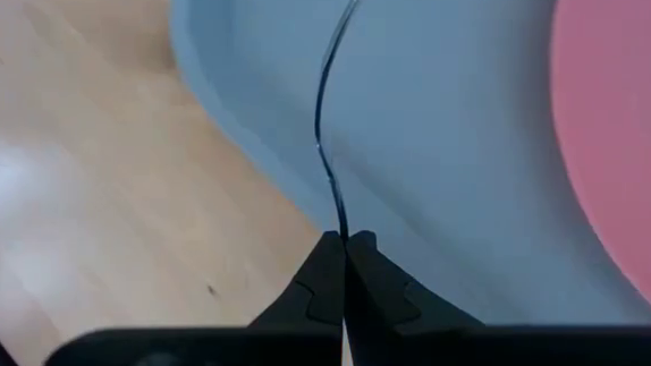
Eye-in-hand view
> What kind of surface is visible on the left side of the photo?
A light brown surface that looks like wood is visible there.
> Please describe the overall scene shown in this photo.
A black gripper at the bottom of the view appears to hold a thin, curved, dark and shiny object. Beneath it is a light blue, tray-like item with a rounded corner, resting on a light wooden surface. Part of a pink item with a curved edge is visible at the right.
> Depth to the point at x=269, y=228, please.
18.3 cm
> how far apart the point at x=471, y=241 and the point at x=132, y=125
18.5 cm
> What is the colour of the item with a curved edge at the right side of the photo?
Pink.
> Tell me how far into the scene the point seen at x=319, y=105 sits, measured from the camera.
17.2 cm
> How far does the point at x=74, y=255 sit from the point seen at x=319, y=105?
17.6 cm
